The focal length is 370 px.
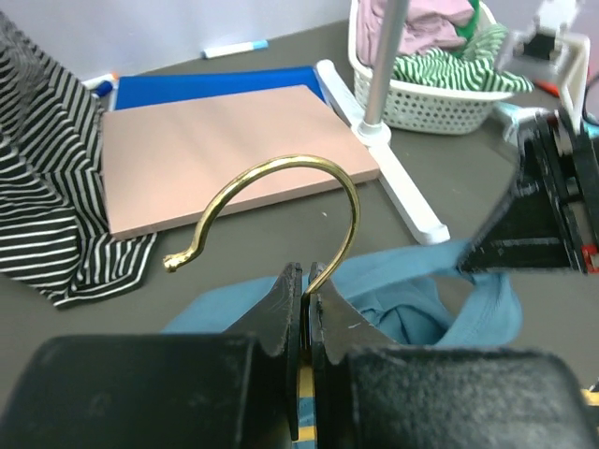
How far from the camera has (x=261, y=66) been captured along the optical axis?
63.0 cm

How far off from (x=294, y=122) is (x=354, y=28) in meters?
0.195

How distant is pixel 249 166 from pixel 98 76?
1.094 ft

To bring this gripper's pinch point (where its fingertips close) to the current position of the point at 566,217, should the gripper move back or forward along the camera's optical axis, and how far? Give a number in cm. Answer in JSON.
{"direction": "forward", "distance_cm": 7.1}

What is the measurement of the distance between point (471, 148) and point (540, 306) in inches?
9.76

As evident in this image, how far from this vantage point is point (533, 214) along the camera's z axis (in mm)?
244

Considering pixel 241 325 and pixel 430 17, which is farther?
pixel 430 17

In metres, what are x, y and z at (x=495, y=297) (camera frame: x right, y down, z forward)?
(0.150, 0.057, 0.285)

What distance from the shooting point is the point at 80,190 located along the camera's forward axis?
37.9cm

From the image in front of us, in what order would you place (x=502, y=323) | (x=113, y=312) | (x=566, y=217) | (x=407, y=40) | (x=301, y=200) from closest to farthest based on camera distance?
(x=566, y=217) → (x=502, y=323) → (x=113, y=312) → (x=301, y=200) → (x=407, y=40)

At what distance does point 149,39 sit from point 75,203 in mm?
332

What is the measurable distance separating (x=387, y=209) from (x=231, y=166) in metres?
0.194

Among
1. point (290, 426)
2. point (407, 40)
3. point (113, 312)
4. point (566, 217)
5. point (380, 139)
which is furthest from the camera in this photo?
point (407, 40)

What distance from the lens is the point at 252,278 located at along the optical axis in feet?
1.247

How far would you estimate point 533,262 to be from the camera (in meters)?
0.258

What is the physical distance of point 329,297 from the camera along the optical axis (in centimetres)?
10.4

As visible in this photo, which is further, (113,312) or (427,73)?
(427,73)

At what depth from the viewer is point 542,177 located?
22.5 cm

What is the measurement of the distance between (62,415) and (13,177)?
31.8cm

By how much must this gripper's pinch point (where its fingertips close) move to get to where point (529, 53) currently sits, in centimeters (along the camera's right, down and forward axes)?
(13.0, -11.9, 6.1)

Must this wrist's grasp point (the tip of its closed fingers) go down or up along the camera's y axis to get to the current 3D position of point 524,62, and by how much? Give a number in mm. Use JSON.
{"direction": "up", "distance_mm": 115}

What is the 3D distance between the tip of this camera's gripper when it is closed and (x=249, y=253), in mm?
257

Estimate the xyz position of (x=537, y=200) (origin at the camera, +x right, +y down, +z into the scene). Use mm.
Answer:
(154, -16, 239)

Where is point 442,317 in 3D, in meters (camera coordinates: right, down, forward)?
(0.126, 0.084, 0.331)

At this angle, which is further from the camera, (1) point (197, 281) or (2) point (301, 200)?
(2) point (301, 200)

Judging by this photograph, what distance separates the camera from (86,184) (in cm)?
38.1

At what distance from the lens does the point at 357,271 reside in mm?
308
